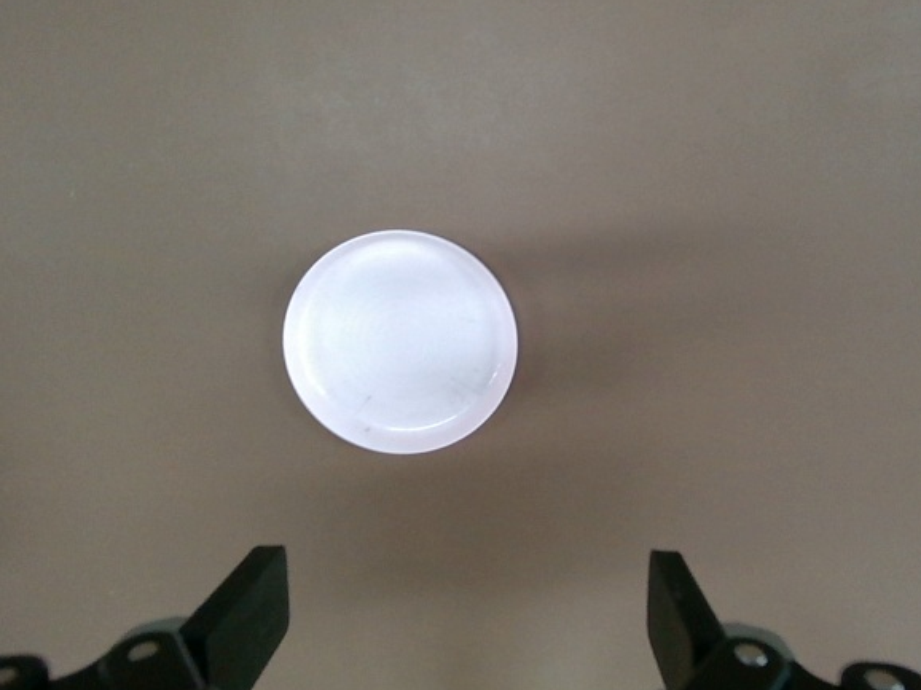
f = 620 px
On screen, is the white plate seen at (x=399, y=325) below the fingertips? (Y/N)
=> N
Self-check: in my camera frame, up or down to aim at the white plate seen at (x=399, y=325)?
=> up
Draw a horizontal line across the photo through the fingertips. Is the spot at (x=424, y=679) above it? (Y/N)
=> N
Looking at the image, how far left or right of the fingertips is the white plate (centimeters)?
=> left 8.0 cm
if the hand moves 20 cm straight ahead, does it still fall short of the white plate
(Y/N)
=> Y
